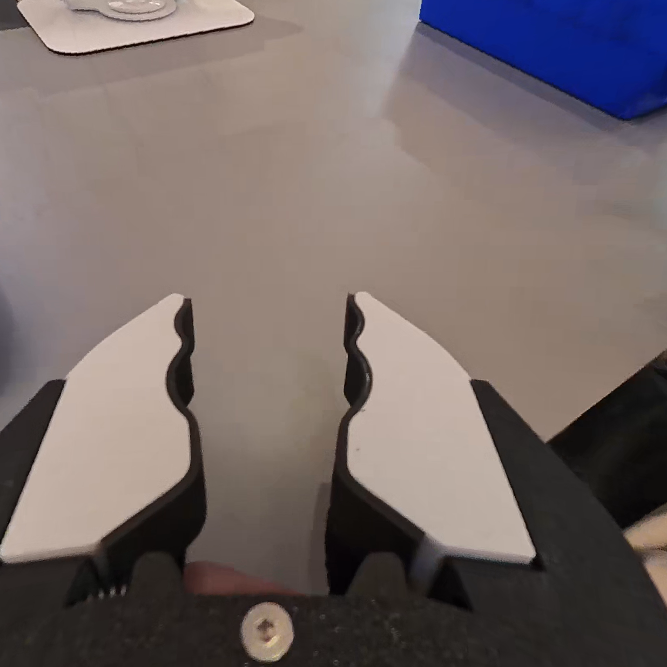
The estimated depth of the white document stand at (137, 15) from the camera is 42.9 centimetres.
Of the spot at pixel (389, 102) and the spot at pixel (153, 292), the shallower in depth is the spot at pixel (153, 292).
The distance from the camera to the spot at pixel (194, 473) comes out to 6.9 centimetres.
From the viewpoint of this photo, the spot at pixel (596, 67) is 41.1 centimetres away.
A string stretched from the spot at pixel (389, 102) to the white document stand at (137, 15) would measure 28.9 centimetres.
Of the two, the spot at pixel (592, 329) and the spot at pixel (656, 168), the farther is the spot at pixel (656, 168).
